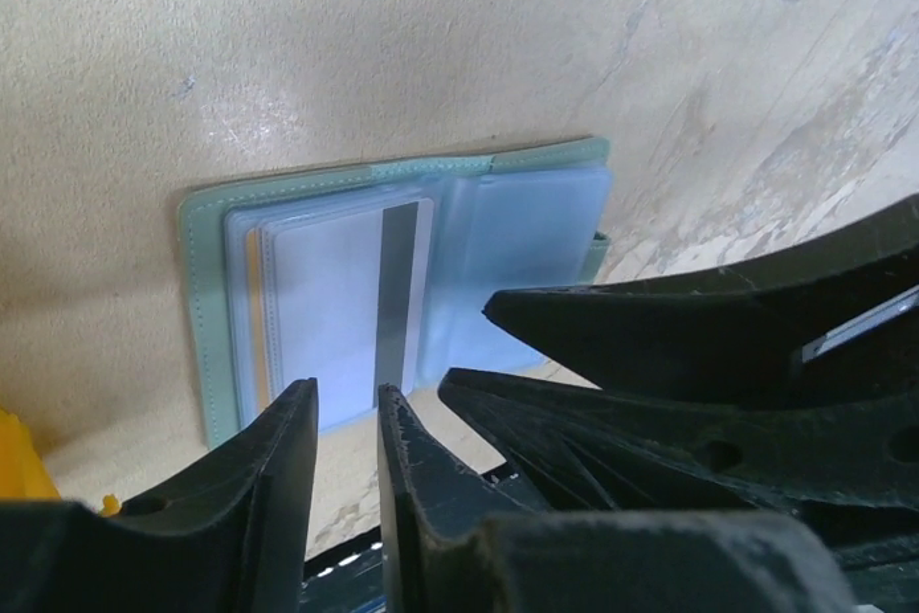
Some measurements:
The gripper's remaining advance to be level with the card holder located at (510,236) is 73mm.
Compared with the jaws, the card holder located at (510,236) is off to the right.
